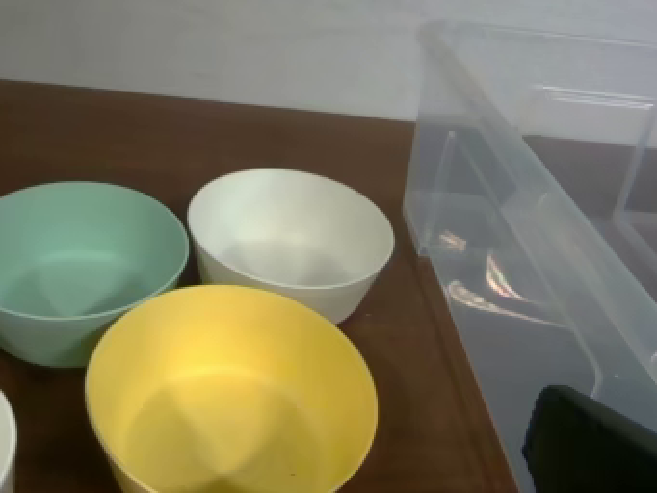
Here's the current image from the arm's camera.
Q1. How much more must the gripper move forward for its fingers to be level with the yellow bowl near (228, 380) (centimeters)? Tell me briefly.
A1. Still 16.7 centimeters.

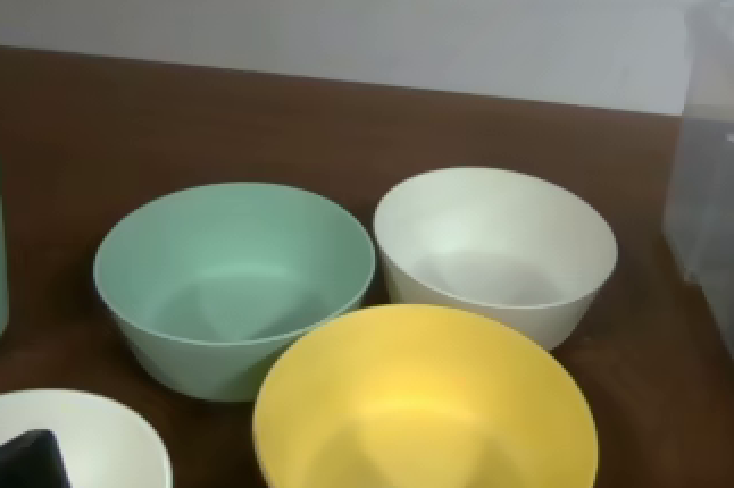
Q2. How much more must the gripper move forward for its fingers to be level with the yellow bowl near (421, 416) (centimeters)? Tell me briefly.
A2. Still 16.7 centimeters.

